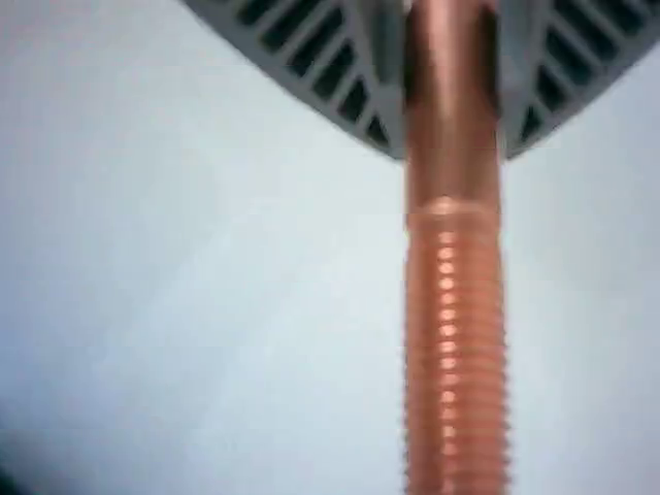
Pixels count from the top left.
Find the distance between pixel (x=291, y=440) and the camera. In cm, please. Round it. Answer in JSON. -> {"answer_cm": 23}
Does the camera see pixel (x=286, y=402) at a greater distance than pixel (x=201, y=95)? Answer in JSON. -> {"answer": true}
Need depth of pixel (x=560, y=323) from the camera. In cm, please. Round it. Answer in JSON. -> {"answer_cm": 19}
farther from camera: pixel (x=236, y=249) or pixel (x=120, y=23)? Answer in JSON. -> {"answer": "pixel (x=236, y=249)"}
